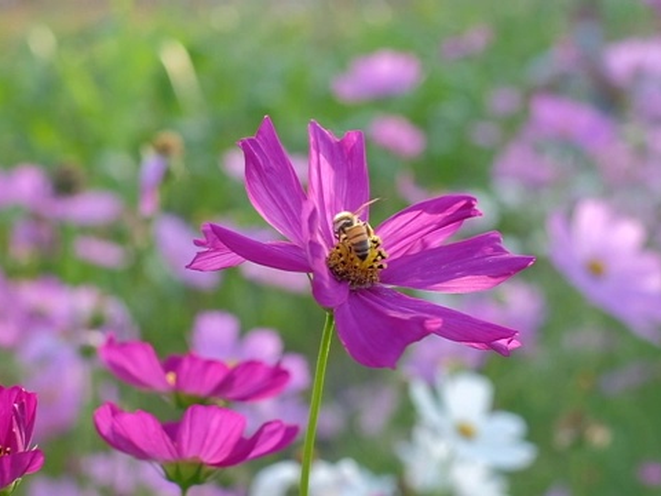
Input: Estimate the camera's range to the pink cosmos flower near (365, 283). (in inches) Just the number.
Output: 15.8
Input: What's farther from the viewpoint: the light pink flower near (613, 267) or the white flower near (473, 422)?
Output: light pink flower
